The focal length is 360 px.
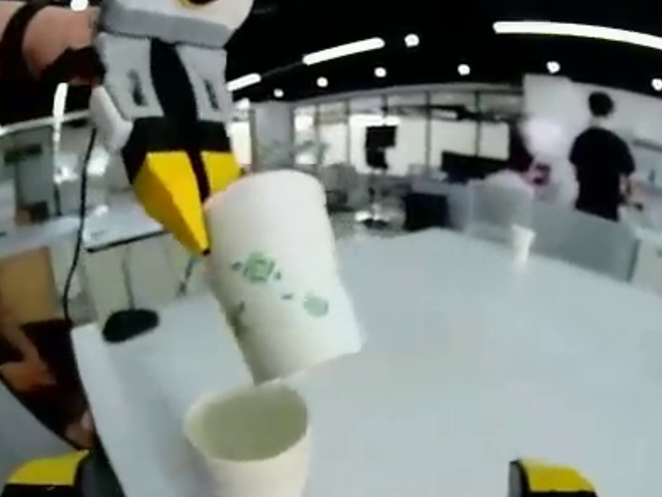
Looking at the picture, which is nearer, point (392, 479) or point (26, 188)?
point (392, 479)

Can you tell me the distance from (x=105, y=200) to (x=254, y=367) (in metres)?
5.57

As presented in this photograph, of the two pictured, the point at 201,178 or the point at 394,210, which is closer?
the point at 201,178

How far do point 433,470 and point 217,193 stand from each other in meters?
0.28

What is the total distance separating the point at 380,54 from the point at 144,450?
5846 millimetres

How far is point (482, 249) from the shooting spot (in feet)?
3.44

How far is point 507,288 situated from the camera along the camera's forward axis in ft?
2.35

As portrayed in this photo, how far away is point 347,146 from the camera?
19.385ft

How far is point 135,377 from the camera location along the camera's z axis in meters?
0.38

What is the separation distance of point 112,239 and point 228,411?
0.46 m

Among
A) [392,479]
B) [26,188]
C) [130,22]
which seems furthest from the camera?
[26,188]

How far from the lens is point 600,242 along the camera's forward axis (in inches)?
35.43

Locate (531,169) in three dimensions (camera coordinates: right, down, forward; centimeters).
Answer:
(164.9, -70.1, 259.5)

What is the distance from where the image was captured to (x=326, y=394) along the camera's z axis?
1.206 ft

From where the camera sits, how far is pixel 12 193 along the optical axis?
149.89 inches

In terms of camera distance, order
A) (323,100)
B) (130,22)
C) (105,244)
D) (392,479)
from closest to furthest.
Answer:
(130,22)
(392,479)
(105,244)
(323,100)

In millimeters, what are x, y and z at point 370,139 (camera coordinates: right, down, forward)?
(558, -1509, 4775)

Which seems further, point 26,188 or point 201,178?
point 26,188

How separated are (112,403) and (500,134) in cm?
559.4

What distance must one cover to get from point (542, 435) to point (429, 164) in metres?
5.68

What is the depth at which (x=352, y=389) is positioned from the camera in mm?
377

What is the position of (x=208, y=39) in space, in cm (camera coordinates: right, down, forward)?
(-6.7, -12.5, 17.6)

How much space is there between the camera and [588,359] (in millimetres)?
427
